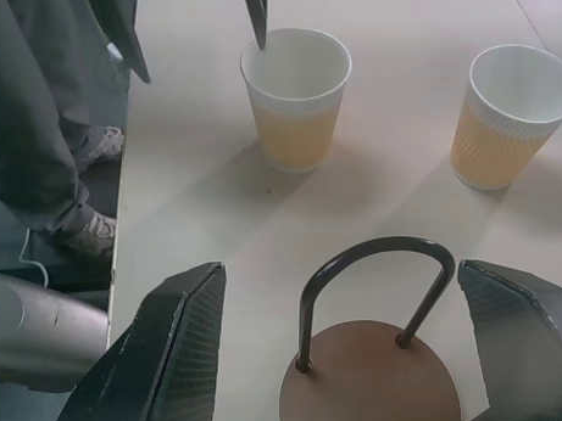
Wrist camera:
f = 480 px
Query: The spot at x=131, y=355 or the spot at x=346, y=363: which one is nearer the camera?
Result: The spot at x=131, y=355
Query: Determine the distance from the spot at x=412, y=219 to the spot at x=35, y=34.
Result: 84.9 cm
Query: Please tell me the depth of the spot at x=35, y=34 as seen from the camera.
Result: 90.9 cm
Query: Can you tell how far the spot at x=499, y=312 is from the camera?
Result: 8.3 cm
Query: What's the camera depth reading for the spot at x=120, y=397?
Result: 6.1 cm
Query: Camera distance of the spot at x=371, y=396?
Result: 26.9 cm
